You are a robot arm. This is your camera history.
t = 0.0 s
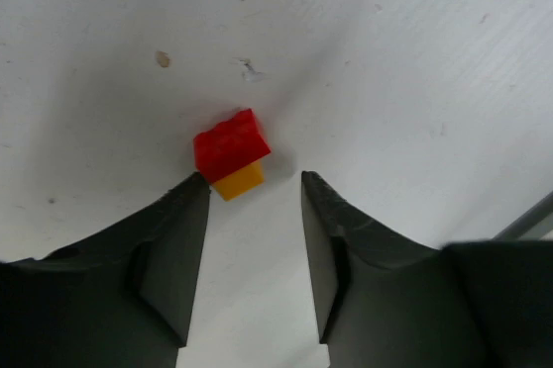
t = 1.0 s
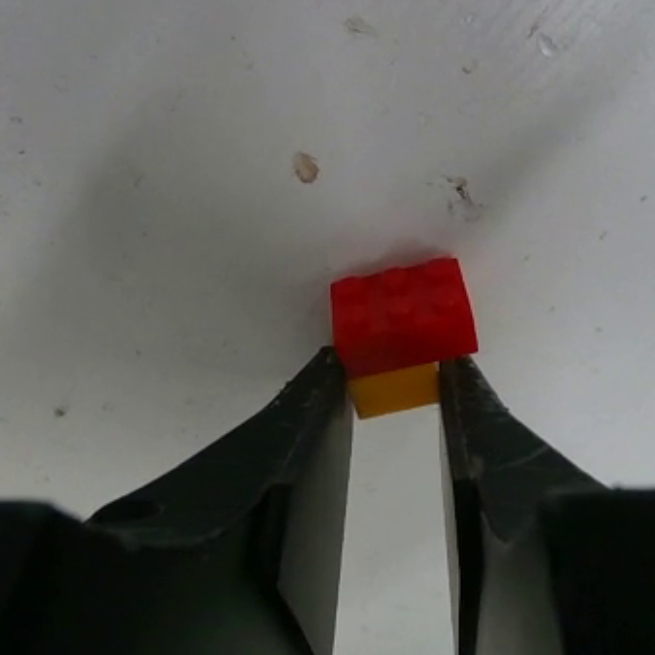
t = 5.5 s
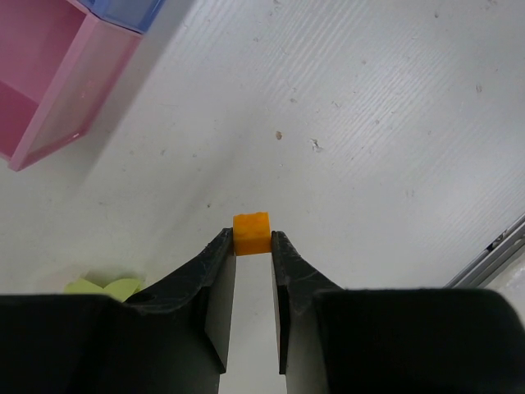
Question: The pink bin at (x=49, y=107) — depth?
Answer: around 12.9 centimetres

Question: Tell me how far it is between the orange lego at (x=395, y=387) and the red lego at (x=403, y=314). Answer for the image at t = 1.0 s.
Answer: around 1.4 centimetres

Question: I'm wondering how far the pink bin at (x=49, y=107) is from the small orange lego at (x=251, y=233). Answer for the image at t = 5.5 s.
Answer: around 9.7 centimetres

